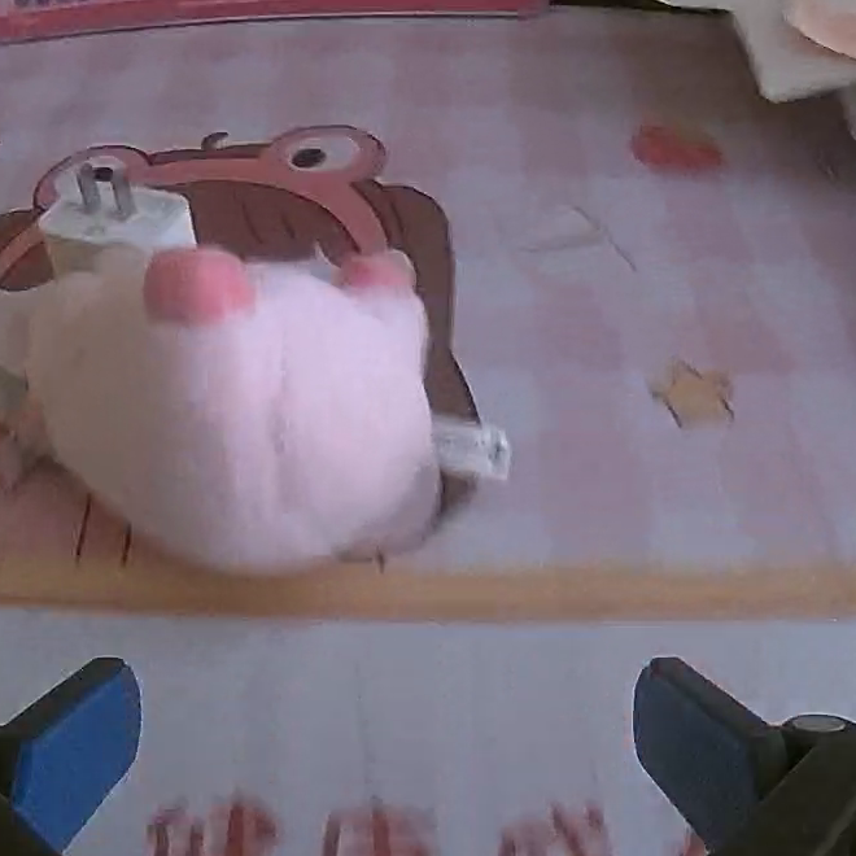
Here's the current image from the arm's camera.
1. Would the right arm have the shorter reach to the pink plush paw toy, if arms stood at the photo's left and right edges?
no
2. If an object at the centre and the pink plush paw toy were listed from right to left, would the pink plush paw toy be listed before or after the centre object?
after
